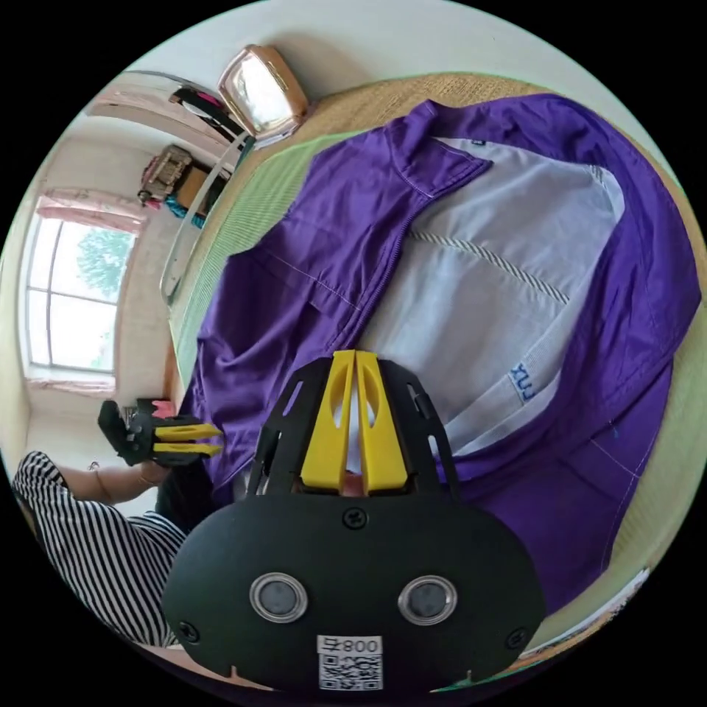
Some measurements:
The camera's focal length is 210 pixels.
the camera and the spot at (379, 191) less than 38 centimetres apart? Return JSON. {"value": true}
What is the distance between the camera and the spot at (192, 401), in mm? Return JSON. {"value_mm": 312}
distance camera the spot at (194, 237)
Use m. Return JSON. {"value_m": 1.581}
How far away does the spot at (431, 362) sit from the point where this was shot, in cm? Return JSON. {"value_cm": 12.8}
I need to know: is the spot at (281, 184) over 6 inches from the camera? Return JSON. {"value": true}
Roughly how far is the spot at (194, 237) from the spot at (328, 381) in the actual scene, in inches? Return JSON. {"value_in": 103.5}
